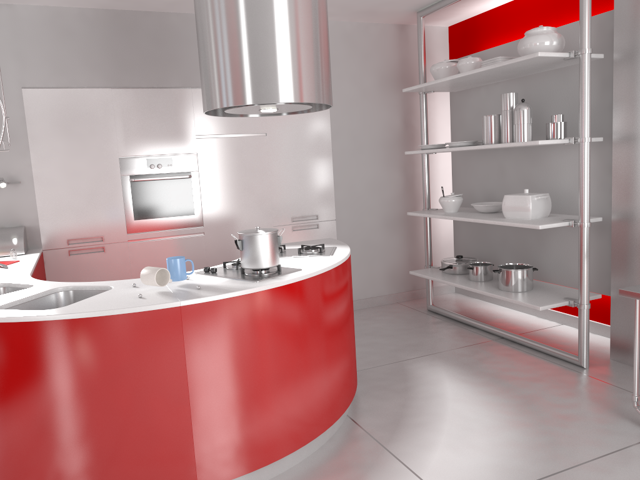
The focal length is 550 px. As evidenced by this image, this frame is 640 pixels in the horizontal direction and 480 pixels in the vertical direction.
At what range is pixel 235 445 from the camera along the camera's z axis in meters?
2.30

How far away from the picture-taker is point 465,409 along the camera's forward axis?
9.94 feet

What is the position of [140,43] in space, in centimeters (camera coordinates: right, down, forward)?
(-137, -149, 421)

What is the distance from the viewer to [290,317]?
244 cm

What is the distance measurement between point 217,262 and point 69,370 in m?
2.58

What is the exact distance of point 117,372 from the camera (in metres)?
2.09

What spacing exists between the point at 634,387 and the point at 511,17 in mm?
3143

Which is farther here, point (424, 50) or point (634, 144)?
point (424, 50)

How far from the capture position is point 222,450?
227 centimetres

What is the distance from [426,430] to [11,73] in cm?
362

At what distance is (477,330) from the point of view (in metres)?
4.36

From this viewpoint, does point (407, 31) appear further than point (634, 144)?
Yes

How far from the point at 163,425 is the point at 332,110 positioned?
11.2ft

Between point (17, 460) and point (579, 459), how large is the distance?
92.4 inches

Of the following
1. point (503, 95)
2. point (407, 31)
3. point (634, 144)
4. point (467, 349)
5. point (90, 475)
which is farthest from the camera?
point (407, 31)

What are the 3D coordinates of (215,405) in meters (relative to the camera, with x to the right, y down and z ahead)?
(-0.42, 0.67, 2.24)

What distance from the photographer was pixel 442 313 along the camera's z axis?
4.80 m

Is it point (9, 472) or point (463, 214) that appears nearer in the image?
point (9, 472)

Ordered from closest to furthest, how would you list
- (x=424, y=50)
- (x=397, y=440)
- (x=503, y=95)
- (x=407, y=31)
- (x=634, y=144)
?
(x=397, y=440)
(x=634, y=144)
(x=503, y=95)
(x=424, y=50)
(x=407, y=31)

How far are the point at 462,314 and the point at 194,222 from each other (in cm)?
234

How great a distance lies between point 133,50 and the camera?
4.20 metres

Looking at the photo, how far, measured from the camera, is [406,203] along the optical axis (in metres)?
5.32

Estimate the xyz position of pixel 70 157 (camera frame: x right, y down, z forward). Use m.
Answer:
(-1.85, -0.61, 4.10)
